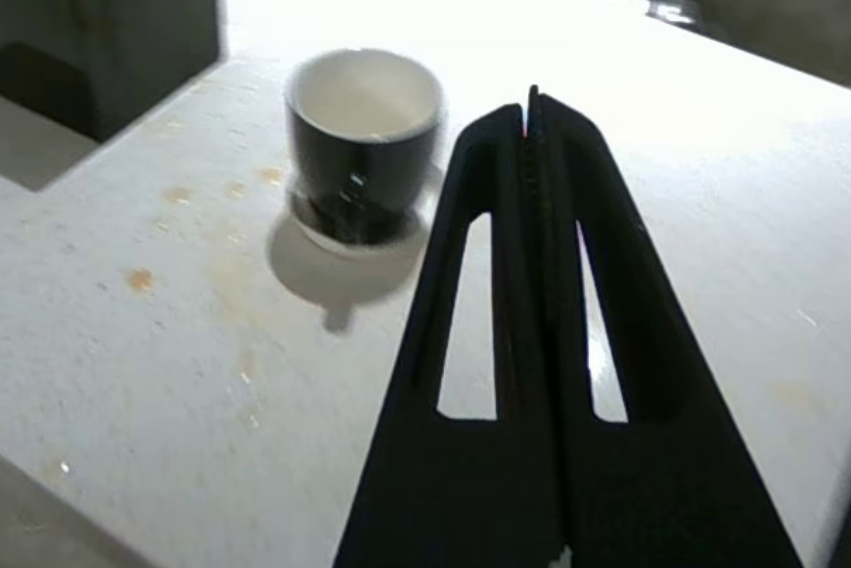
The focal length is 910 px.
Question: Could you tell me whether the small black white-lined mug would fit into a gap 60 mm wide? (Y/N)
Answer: N.

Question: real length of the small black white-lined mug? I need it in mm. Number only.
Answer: 119

